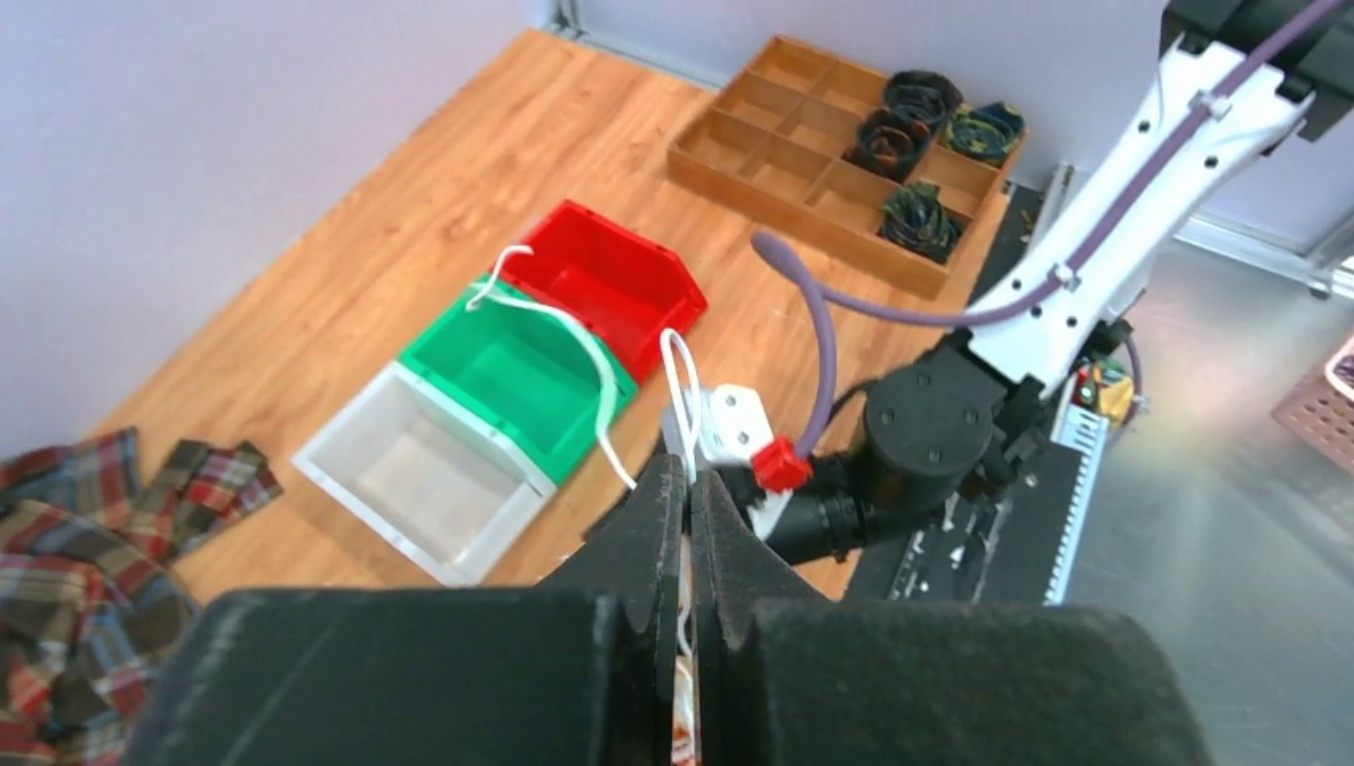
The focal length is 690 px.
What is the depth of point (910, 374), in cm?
32.6
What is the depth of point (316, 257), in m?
0.771
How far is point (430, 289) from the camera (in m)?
0.750
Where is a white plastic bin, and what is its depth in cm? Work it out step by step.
Position in the image: (406, 458)
Edge pixels: (345, 406), (512, 541)
Size in pixels = √((512 - 345)² + (541 - 406)²) = 215 px
True size ≈ 18.5 cm
Depth = focal length × true size / size in pixels = 690 × 18.5 / 215 = 59.4 cm
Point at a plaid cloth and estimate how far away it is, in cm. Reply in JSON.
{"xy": [96, 610], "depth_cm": 55.3}
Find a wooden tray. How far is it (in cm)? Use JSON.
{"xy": [754, 155], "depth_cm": 81.4}
